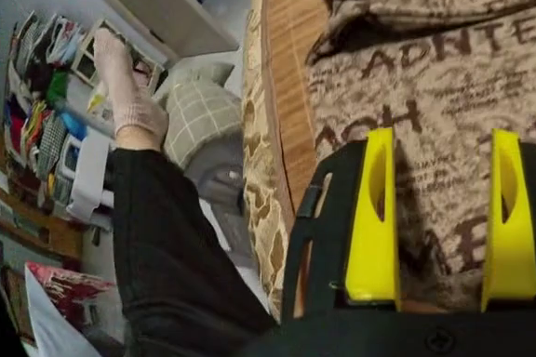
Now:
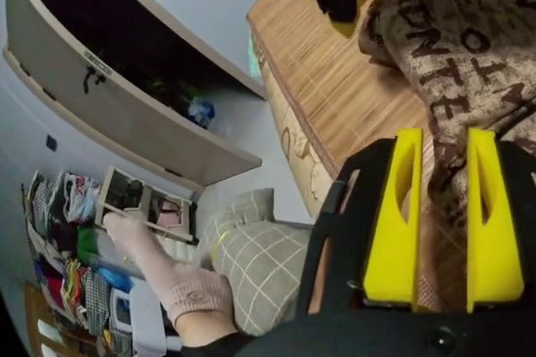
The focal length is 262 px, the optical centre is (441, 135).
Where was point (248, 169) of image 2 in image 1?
[225, 51]
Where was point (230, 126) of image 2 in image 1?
[223, 7]
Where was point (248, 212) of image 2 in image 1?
[205, 73]
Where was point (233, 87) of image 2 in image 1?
out of view
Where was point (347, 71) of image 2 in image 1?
out of view
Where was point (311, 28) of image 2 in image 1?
out of view
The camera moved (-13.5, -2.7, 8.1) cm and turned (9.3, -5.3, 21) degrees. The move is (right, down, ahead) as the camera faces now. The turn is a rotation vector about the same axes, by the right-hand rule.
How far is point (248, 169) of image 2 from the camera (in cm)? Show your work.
Match in image 1: (225, 51)
Lens distortion: too large to triangulate
Depth by eye ≈ 153.5 cm
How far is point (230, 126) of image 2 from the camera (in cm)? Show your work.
Match in image 1: (223, 7)
Lens distortion: too large to triangulate
Depth by eye ≈ 199.7 cm
